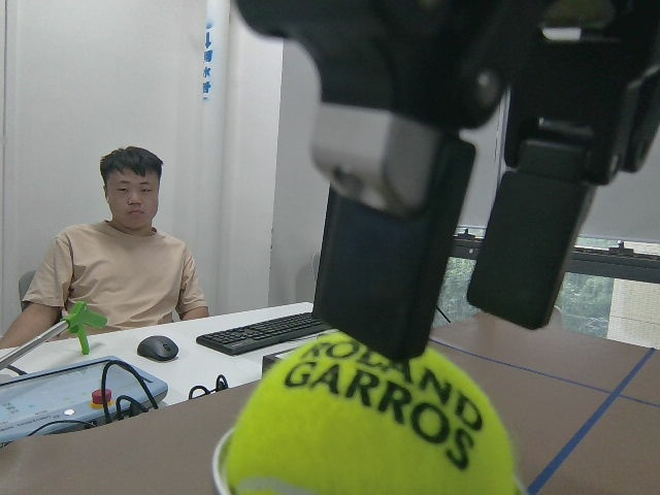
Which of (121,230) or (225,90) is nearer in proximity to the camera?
(121,230)

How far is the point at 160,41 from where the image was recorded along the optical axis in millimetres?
2493

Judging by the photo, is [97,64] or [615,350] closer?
[615,350]

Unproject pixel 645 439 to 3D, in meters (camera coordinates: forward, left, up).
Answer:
(0.610, -0.404, -0.244)

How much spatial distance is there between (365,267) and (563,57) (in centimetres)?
8.2

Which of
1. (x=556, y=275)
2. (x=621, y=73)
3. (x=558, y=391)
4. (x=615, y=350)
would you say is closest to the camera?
(x=621, y=73)

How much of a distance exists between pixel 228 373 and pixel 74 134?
177.1 centimetres

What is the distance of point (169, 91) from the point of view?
2.562 meters

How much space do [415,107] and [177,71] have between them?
2.816 meters

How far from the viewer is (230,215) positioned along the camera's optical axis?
253.6 centimetres

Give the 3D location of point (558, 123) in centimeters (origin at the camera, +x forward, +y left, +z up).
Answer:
(12.7, -6.1, 3.4)

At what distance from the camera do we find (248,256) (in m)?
2.474

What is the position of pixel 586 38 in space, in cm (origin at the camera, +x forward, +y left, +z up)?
(11.5, -6.2, 5.1)

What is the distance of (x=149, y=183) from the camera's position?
1.619 metres

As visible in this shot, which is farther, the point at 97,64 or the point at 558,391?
the point at 97,64

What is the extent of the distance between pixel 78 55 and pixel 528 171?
101.27 inches

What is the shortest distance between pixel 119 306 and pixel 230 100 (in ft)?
4.528

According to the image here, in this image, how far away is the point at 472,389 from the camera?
4.34 inches

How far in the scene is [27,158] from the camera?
2.112 metres

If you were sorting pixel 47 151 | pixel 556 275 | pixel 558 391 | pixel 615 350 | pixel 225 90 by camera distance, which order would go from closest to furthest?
pixel 556 275, pixel 558 391, pixel 615 350, pixel 47 151, pixel 225 90

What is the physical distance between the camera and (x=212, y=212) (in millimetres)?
2537

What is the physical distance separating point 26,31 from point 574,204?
2.546 metres

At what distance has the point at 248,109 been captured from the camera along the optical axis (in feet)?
7.991
